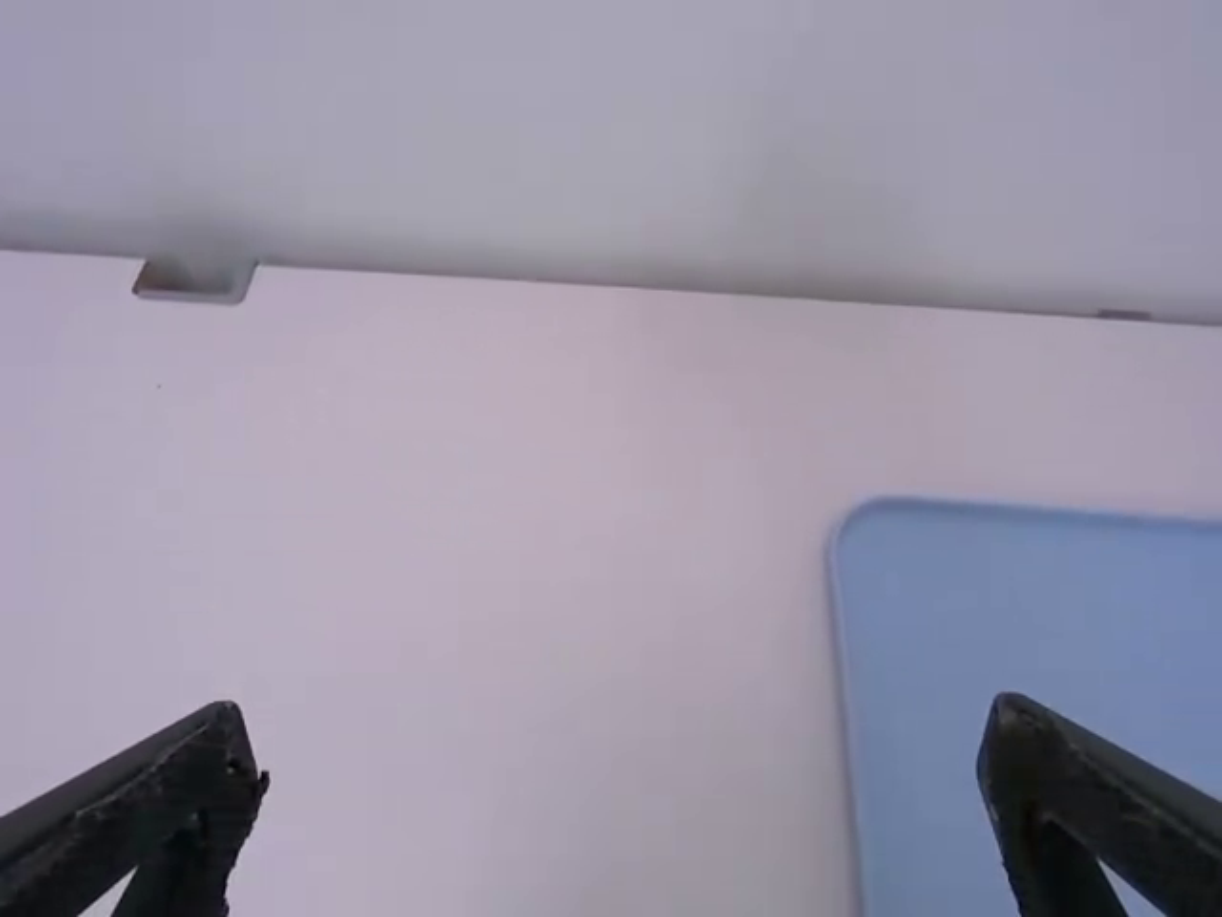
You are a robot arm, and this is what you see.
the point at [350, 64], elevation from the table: 115 mm.
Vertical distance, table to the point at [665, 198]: 49 mm.
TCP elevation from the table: 233 mm.
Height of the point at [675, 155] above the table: 77 mm.
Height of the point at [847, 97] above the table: 116 mm.
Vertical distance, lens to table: 332 mm.
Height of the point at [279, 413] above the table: 0 mm.
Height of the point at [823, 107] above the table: 110 mm.
